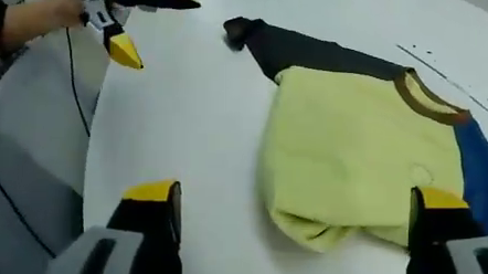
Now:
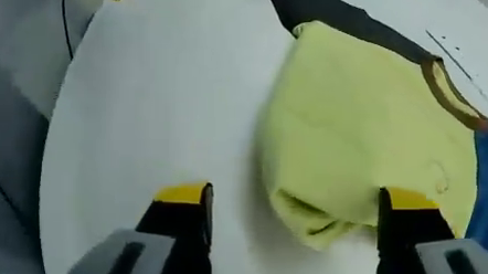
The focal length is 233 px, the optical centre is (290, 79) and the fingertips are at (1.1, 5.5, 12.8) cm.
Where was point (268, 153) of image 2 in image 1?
[266, 184]
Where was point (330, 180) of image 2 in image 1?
[320, 196]
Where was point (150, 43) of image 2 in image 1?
[159, 113]
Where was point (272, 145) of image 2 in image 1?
[267, 178]
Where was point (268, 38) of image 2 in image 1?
[253, 90]
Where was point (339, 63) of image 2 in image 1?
[318, 99]
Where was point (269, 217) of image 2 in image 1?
[274, 231]
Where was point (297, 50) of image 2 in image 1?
[280, 96]
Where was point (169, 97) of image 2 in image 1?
[183, 156]
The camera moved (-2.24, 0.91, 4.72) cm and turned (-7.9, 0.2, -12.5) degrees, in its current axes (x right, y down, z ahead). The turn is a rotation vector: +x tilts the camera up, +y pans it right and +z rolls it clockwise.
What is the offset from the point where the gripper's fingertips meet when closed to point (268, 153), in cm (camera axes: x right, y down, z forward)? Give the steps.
Same point in image 1: (266, 184)
Lens distortion: too large to triangulate
Depth ≈ 14.0 cm
Right of the camera ≈ -1.4 cm
Down from the camera ≈ 4.6 cm
From the fingertips = (right, down, depth) − fingertips = (-1.4, 4.6, 14.0) − (1.1, 5.5, 12.8) = (-2.5, -0.9, 1.2) cm
Between the fingers? maybe
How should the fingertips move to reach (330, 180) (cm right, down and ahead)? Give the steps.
Same point in image 1: (320, 196)
Lens distortion: too large to triangulate
Depth ≈ 12.1 cm
Right of the camera ≈ 2.2 cm
Down from the camera ≈ 5.7 cm
From the fingertips = (right, down, depth) − fingertips = (2.2, 5.7, 12.1) − (1.1, 5.5, 12.8) = (1.1, 0.2, -0.7) cm
Between the fingers? yes
